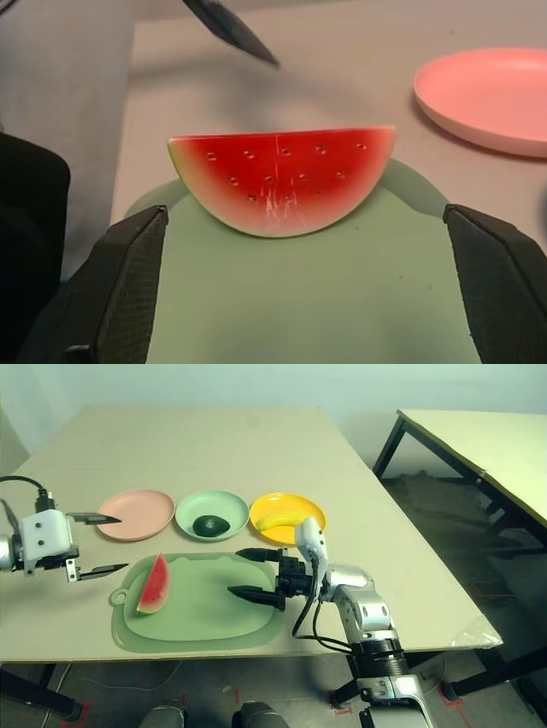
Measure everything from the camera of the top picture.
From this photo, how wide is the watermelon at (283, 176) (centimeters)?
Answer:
6.4
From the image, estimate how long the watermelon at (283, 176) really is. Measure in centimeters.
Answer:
11.8
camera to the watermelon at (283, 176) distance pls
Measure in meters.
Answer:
0.298
